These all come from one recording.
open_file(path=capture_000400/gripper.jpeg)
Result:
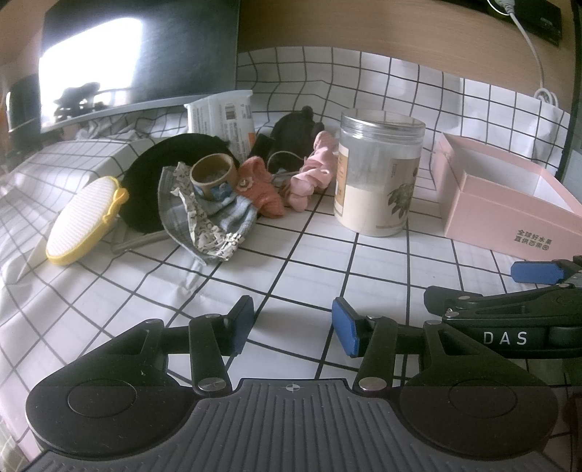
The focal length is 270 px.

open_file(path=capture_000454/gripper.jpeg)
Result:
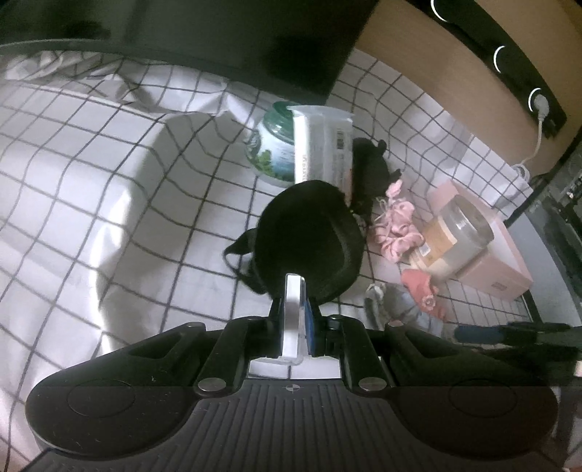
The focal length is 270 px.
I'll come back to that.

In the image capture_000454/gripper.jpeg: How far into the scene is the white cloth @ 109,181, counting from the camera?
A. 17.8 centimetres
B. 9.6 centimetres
A
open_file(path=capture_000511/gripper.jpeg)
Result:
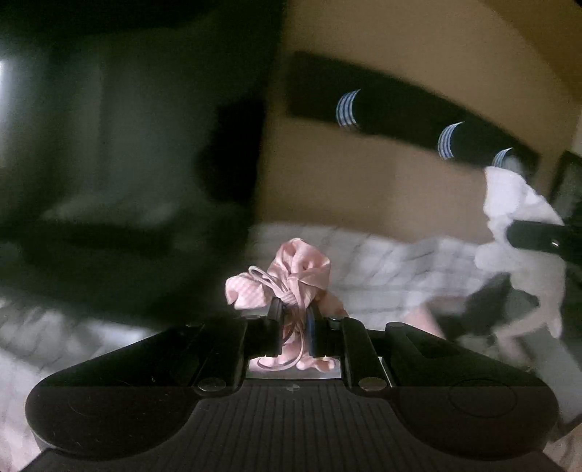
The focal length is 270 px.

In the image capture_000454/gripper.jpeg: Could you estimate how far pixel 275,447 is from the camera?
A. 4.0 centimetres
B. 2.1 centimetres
A
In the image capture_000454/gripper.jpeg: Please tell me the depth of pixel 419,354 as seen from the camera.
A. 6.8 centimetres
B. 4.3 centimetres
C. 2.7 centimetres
A
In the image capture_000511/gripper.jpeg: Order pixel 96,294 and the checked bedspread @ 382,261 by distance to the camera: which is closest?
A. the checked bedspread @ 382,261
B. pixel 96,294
B
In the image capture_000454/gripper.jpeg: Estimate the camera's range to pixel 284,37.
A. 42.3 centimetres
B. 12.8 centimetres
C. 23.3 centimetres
C
